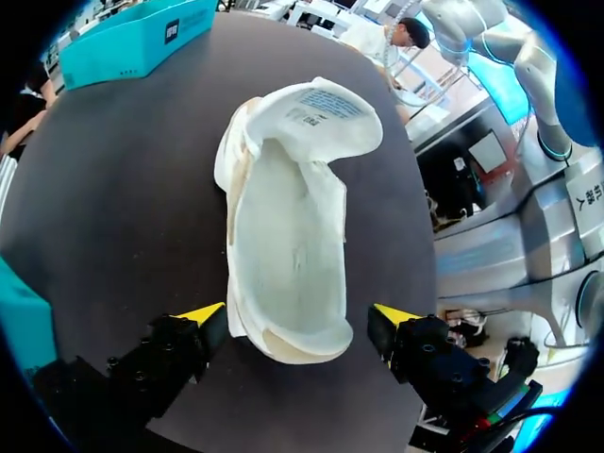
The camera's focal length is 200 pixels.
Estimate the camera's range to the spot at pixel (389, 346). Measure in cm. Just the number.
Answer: 7
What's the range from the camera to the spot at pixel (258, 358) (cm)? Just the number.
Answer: 18
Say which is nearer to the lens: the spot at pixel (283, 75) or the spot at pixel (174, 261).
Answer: spot at pixel (174, 261)
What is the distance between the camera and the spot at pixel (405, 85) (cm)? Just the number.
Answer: 197
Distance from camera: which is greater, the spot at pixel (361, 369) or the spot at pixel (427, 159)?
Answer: spot at pixel (427, 159)
